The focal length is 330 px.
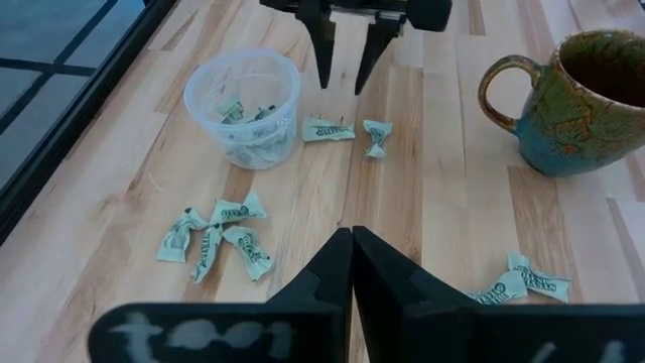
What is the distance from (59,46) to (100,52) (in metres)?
0.282

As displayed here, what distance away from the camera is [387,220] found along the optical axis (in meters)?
0.313

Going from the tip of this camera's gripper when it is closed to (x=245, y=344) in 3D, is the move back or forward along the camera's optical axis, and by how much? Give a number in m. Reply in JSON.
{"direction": "back", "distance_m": 0.074}

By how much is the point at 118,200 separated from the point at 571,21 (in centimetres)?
63.9

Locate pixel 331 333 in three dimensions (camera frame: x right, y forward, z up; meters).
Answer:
(0.001, 0.036, -0.016)

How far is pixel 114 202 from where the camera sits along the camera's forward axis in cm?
33.3

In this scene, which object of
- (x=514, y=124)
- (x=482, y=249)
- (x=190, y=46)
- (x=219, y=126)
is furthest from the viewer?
(x=190, y=46)

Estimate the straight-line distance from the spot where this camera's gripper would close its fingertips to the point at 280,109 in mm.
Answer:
202

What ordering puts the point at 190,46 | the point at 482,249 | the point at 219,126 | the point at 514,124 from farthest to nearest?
the point at 190,46
the point at 514,124
the point at 482,249
the point at 219,126

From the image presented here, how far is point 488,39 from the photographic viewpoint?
1.482 feet

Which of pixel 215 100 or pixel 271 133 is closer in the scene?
pixel 271 133

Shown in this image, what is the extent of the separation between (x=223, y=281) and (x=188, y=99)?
0.537 ft

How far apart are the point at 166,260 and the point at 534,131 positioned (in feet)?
1.187

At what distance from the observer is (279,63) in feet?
1.030

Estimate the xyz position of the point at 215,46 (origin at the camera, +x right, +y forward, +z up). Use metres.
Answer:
(-0.157, 0.465, 0.198)

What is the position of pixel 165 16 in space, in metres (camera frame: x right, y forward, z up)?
(-0.252, 0.512, 0.266)

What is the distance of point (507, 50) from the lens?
1.439 feet

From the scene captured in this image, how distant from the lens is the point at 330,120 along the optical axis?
38.1 centimetres

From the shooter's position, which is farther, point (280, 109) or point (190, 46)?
point (190, 46)

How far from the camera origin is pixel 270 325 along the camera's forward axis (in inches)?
1.37

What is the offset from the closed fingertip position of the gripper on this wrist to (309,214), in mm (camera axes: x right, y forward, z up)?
(-25, 210, -9)

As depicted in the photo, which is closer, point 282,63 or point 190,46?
point 282,63

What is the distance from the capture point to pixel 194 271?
29.1cm

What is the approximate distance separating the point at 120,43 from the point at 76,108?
0.123 meters

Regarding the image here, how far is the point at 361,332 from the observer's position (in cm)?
26.2

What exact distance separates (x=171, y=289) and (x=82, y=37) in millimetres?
2318

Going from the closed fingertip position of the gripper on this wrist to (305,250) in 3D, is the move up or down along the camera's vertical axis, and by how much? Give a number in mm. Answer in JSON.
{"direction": "down", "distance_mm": 41}
